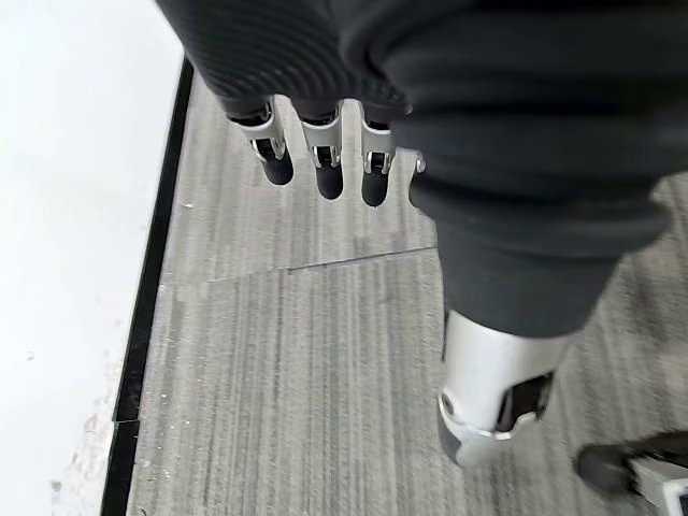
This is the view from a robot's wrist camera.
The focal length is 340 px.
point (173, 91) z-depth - 78 centimetres.
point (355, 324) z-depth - 49 centimetres.
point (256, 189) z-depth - 64 centimetres.
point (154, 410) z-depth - 57 centimetres.
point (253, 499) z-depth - 47 centimetres.
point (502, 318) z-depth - 6 centimetres.
